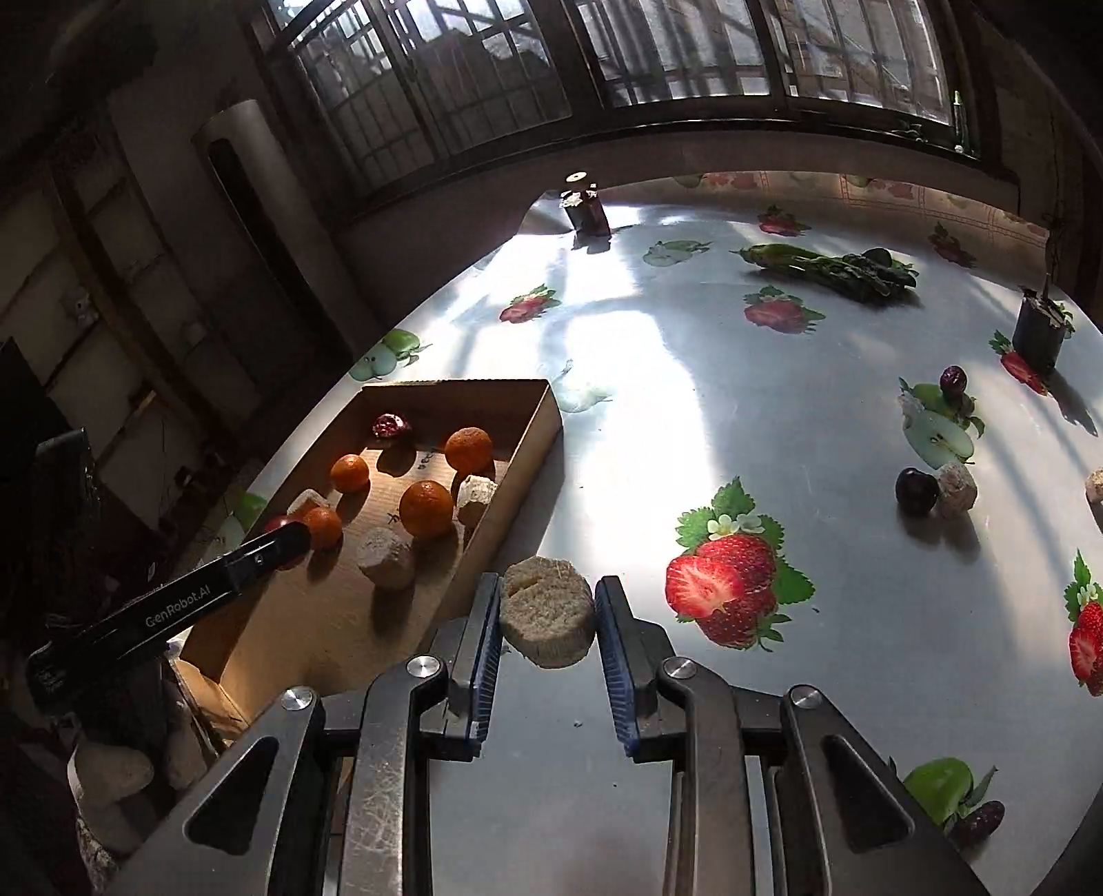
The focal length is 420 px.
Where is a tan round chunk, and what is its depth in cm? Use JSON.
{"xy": [547, 611], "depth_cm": 10.2}
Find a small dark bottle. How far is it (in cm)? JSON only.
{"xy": [587, 207], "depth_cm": 55.1}
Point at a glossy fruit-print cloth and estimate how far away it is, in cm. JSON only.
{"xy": [690, 387], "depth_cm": 28.5}
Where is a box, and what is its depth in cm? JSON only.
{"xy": [531, 442], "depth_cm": 25.6}
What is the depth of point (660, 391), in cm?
29.2
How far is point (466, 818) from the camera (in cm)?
14.6
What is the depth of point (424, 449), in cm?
32.7
